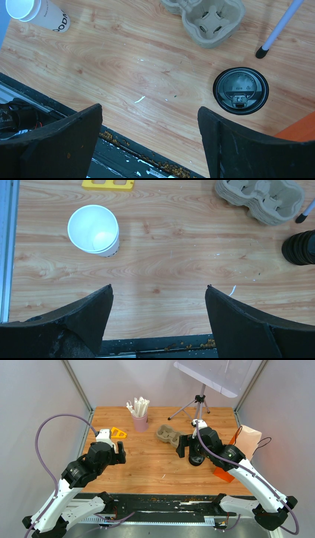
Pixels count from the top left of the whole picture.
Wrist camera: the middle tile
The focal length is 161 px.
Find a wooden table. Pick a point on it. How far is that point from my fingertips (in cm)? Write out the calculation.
Where the fingertips would meet: pixel (158, 289), depth ≈ 14.9 cm
Wooden table: pixel (167, 273), depth ≈ 42.4 cm
Ahead = object depth − fingertip depth = 42.4 − 14.9 = 27.5 cm
Right of the fingertips ≈ 1.9 cm
Down from the fingertips ≈ -1.0 cm
Straight-line distance = √(ahead² + right² + down²) = √(27.5² + 1.9² + (-1.0)²) = 27.6 cm
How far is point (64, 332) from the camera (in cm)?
7.3
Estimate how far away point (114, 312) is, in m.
0.397
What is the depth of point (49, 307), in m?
0.382
